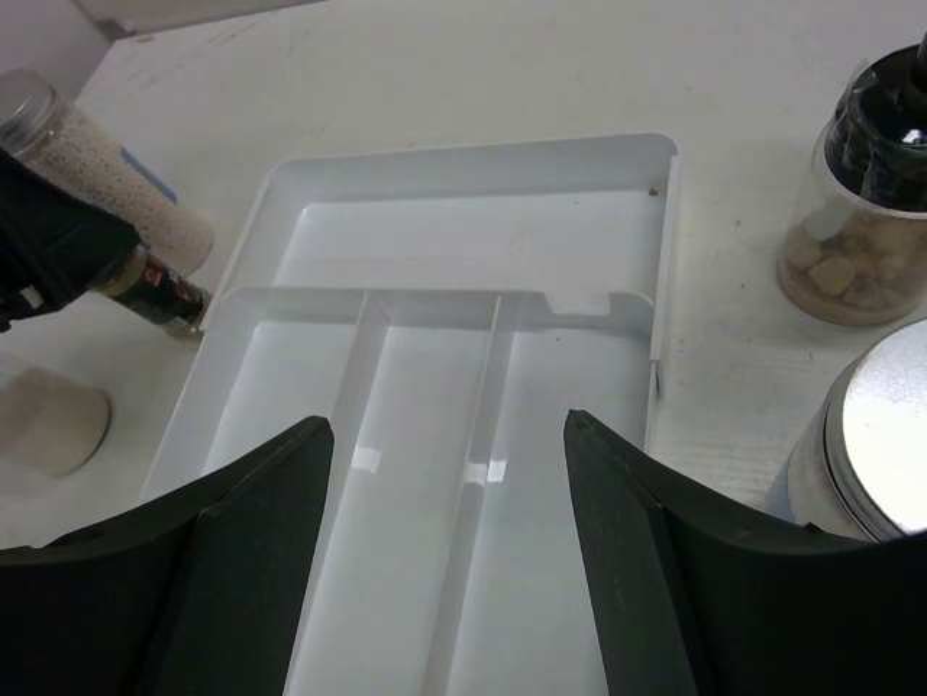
end effector to the tray located at (436,434) axial: 0.09 meters
the black-capped bottle located at (868,187) distance (gripper tips): 0.18 meters
